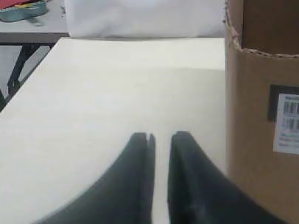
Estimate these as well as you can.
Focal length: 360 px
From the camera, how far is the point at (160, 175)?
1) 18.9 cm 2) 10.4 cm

2

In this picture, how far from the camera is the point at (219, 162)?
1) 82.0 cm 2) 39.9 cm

2

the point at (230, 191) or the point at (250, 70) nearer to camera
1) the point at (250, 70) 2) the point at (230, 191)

2

